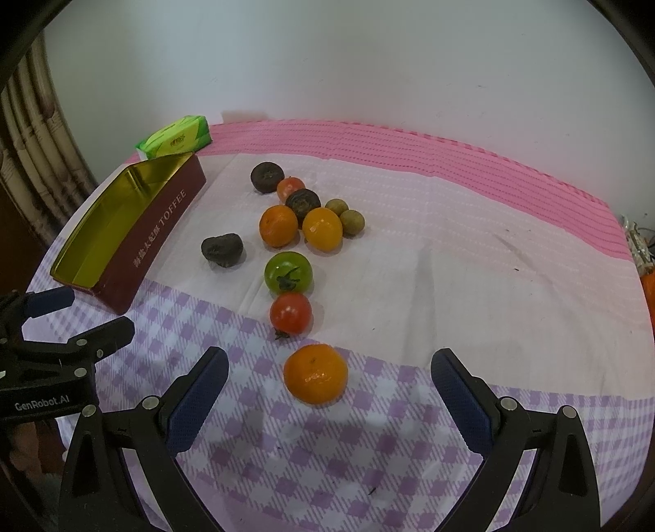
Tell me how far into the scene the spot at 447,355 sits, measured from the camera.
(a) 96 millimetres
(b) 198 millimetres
(a)
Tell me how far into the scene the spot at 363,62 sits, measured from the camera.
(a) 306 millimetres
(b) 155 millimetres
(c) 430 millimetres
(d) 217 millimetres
(a)
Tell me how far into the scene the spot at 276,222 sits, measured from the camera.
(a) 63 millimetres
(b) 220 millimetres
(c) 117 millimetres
(b)
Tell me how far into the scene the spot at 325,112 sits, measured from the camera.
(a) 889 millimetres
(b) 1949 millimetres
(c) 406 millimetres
(c)
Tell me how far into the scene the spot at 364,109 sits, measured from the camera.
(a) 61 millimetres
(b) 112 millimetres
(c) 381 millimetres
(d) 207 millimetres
(c)
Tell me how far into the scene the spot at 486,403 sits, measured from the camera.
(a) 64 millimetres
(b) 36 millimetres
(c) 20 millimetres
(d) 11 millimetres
(a)
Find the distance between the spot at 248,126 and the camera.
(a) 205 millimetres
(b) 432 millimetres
(b)
